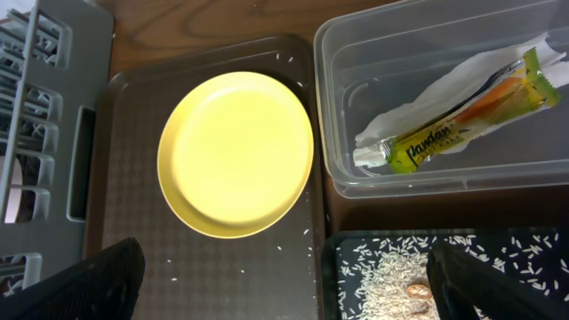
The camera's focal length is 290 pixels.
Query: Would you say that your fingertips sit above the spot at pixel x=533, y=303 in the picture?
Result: Yes.
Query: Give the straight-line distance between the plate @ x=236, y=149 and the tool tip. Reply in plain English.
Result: 24.8 centimetres in a straight line.
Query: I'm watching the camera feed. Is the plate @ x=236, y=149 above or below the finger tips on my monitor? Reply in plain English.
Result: In the 2D image, the plate @ x=236, y=149 is above the finger tips.
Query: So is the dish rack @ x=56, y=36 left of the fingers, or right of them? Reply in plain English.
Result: That's left.
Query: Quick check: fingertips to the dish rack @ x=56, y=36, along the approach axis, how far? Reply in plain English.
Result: Looks like 32.0 centimetres.
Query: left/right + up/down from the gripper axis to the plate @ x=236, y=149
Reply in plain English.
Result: It's 5.4 centimetres left and 5.8 centimetres down.
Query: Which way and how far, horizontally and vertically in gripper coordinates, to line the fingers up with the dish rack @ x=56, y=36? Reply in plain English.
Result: Move 28.8 centimetres left and 6.1 centimetres up.
